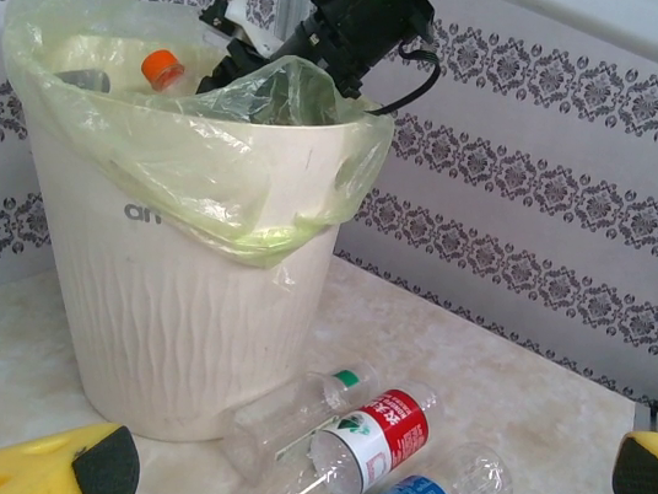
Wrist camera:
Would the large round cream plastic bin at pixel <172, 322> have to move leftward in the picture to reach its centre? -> No.
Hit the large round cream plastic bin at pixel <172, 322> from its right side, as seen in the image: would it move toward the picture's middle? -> No.
